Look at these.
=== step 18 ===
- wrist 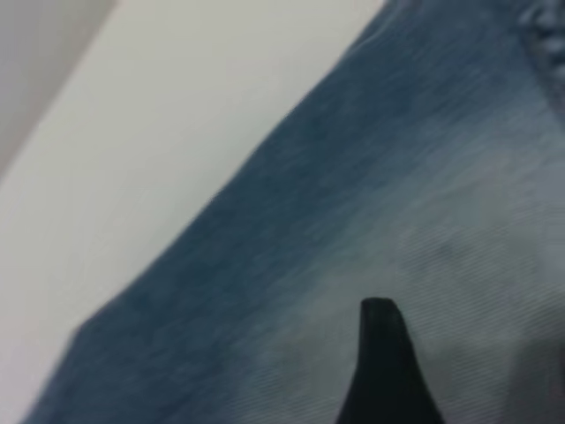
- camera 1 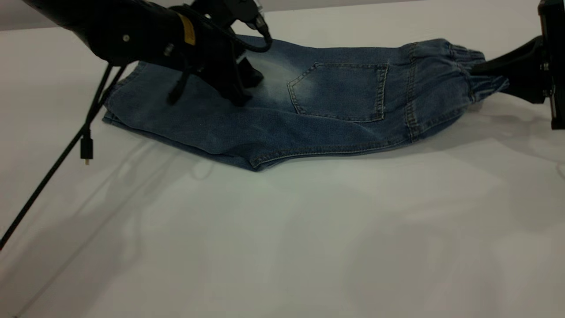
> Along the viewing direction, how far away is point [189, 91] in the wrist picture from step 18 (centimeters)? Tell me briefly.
Depth: 23.7 cm.
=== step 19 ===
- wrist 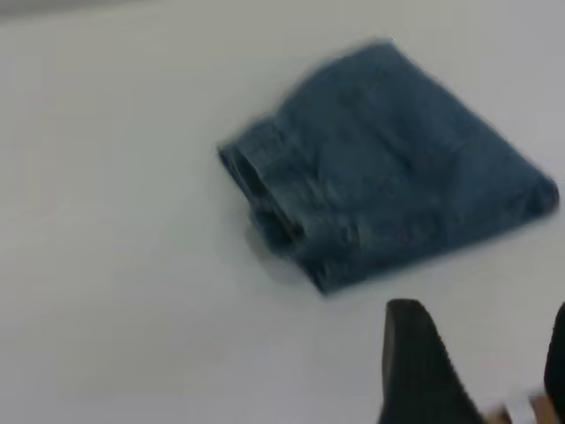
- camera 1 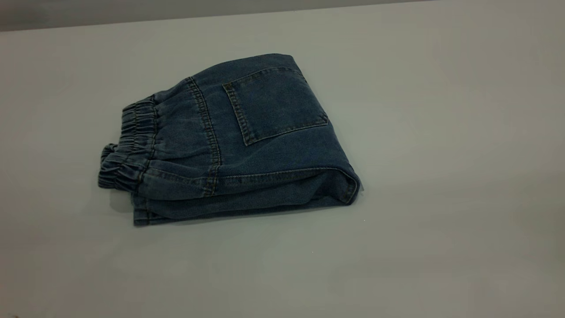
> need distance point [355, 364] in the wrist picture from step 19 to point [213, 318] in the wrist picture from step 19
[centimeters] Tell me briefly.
Roughly 12.2 cm in a straight line.
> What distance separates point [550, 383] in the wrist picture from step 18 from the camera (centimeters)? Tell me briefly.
Depth: 12.5 cm.
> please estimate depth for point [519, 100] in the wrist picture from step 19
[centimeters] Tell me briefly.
Point [519, 100] in the wrist picture from step 19 sits about 61.5 cm away.
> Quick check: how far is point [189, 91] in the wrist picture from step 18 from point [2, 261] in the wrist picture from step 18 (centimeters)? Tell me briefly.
11.2 cm or so.
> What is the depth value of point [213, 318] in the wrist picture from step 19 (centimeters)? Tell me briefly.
Roughly 45.2 cm.
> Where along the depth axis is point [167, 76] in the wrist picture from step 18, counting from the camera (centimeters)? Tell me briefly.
I'd say 24.6 cm.
